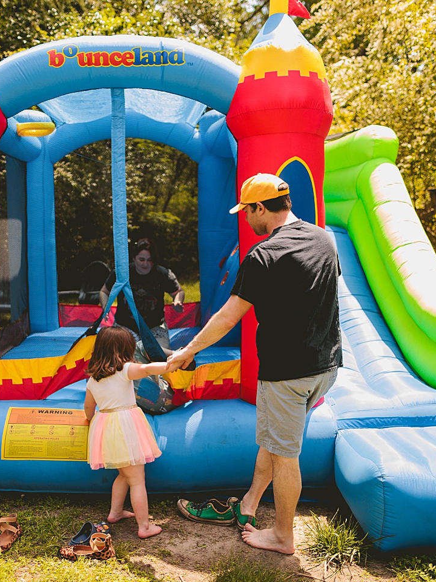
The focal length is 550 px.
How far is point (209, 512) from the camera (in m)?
2.926
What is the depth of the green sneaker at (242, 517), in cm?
284.6
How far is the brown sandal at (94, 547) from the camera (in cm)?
258.6
